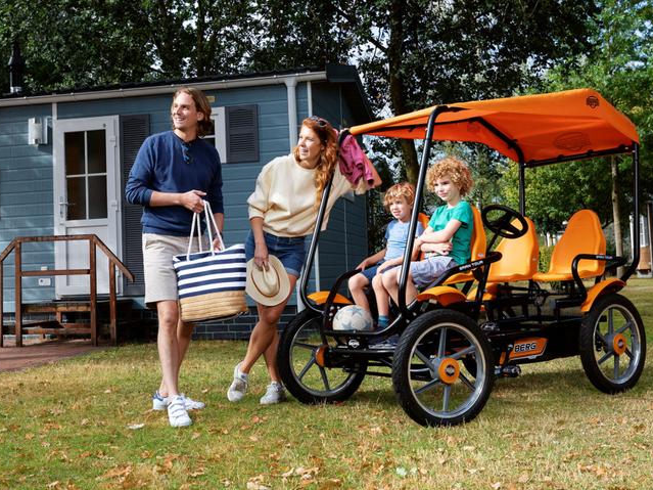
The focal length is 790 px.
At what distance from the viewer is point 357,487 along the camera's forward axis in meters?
3.22

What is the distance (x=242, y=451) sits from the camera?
3825 mm

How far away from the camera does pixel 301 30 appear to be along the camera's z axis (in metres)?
17.6

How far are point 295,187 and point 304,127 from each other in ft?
1.19

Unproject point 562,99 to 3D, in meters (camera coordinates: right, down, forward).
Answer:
(1.42, -0.88, 4.79)

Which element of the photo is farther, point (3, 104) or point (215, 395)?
point (3, 104)

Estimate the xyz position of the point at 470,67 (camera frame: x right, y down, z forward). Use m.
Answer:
(3.05, -3.76, 16.74)

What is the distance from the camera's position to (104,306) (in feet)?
33.0

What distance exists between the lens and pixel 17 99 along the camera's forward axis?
10.6 meters

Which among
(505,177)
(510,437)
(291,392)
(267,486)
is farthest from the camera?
(505,177)

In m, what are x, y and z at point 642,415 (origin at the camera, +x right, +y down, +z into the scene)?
(1.78, 0.96, 4.49)

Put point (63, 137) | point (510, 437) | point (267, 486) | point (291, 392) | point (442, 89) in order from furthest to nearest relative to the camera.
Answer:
point (442, 89), point (63, 137), point (291, 392), point (510, 437), point (267, 486)

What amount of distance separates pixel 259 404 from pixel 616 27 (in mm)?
27331

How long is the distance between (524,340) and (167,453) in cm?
244

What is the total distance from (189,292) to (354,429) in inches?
45.7

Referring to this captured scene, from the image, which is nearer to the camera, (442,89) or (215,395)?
(215,395)

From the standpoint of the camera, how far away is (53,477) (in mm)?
3515

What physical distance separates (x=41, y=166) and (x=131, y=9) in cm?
833

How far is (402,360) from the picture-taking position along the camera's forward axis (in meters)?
4.07

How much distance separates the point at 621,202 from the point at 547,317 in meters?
27.0

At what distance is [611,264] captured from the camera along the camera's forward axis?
18.5ft

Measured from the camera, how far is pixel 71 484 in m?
3.38
